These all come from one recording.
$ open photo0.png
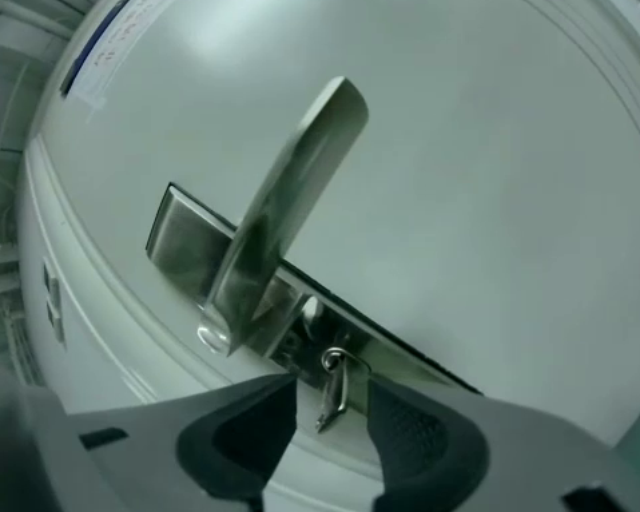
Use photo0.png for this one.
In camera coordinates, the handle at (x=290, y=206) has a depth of 73 mm.
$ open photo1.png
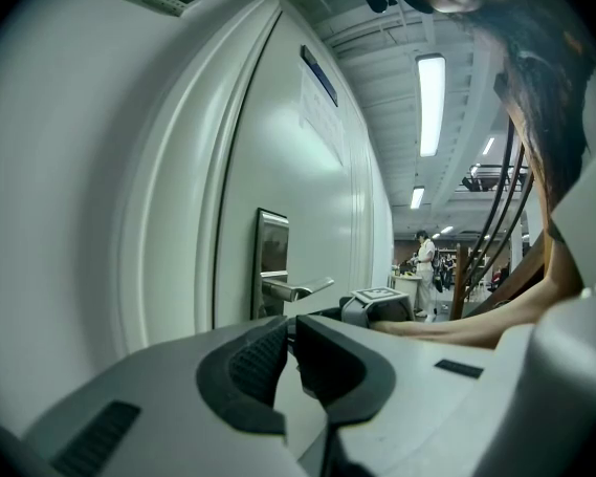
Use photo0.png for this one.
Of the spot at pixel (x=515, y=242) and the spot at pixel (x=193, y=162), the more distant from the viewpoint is the spot at pixel (x=193, y=162).
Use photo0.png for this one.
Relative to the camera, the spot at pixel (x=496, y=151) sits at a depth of 107 mm.
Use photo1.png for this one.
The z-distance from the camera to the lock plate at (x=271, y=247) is 252 mm.
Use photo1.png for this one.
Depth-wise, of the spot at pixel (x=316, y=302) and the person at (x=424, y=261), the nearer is the spot at pixel (x=316, y=302).
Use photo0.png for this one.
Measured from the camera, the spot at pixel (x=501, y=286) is 113 mm away.
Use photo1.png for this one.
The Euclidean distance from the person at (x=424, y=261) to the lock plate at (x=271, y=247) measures 3059 mm.
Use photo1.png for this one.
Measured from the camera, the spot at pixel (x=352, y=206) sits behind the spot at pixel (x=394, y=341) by 599 mm.
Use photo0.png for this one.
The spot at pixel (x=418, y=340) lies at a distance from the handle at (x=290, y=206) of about 122 mm.
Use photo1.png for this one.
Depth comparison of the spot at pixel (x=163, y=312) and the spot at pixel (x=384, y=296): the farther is the spot at pixel (x=384, y=296).
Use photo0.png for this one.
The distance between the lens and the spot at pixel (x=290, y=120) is 132 mm.
